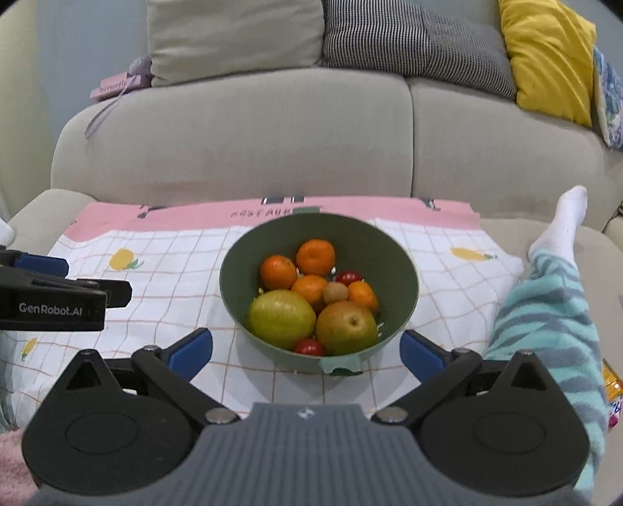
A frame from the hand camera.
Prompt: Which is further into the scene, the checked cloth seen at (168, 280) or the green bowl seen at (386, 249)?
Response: the checked cloth

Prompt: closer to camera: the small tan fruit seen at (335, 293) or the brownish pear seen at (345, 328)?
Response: the brownish pear

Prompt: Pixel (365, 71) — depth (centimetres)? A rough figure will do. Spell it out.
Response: fifty-three centimetres

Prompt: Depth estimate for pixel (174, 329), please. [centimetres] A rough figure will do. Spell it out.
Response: thirty-one centimetres

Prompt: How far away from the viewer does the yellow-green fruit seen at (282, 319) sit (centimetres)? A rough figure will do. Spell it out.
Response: twenty-seven centimetres

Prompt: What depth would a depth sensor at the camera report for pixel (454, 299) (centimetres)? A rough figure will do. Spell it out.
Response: thirty-three centimetres

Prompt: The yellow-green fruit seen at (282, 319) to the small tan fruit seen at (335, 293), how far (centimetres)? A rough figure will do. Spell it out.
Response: seven centimetres

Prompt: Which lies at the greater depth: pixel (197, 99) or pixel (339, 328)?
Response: pixel (197, 99)

